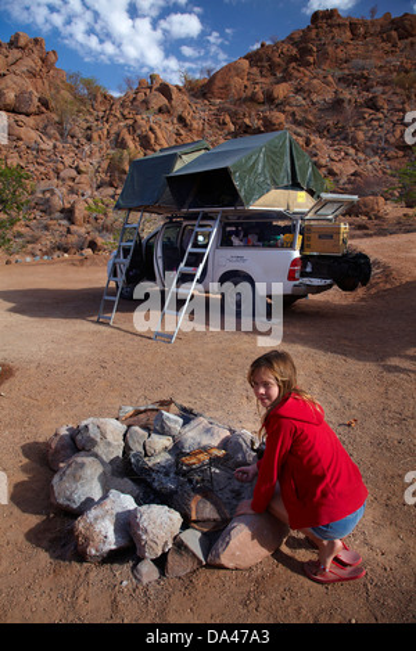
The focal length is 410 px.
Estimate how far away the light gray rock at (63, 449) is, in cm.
330.7
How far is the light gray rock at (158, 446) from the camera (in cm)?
323.8
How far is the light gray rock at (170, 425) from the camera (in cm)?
343.0
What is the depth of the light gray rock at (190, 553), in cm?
236.9
